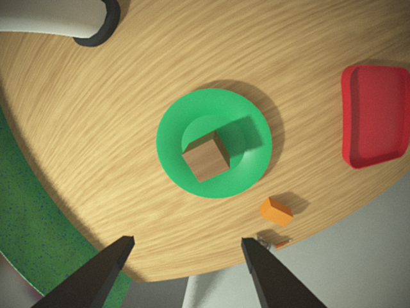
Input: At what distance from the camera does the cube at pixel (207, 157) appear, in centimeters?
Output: About 21.7 centimeters.
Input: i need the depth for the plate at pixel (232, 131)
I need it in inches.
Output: 9.7 inches, roughly.
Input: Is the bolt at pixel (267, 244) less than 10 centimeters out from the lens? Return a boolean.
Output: False
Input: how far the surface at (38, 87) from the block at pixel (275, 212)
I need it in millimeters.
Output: Straight line: 511 millimeters.
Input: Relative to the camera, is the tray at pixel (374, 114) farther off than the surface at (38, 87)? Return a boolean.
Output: False
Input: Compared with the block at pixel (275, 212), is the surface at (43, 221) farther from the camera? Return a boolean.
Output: True
